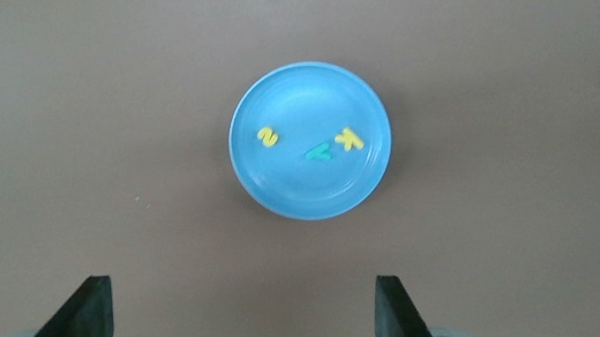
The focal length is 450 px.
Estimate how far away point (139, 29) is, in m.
0.560
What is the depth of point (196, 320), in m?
0.622
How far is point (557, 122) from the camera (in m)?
0.554
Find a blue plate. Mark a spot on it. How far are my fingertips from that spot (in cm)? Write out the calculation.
Where the fingertips would meet: at (245, 286), depth ≈ 16.4 cm
Blue plate: at (309, 134), depth ≈ 56.5 cm
Forward = object depth − fingertip depth = 56.5 − 16.4 = 40.1 cm
Right of the fingertips ≈ 5.6 cm
Down from the fingertips ≈ -4.0 cm
Total distance = √(forward² + right² + down²) = √(40.1² + 5.6² + (-4.0)²) = 40.7 cm
